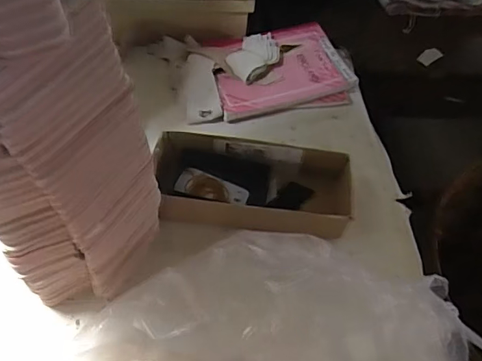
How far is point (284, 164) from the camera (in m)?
0.61
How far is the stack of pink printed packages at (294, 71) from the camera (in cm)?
81.1
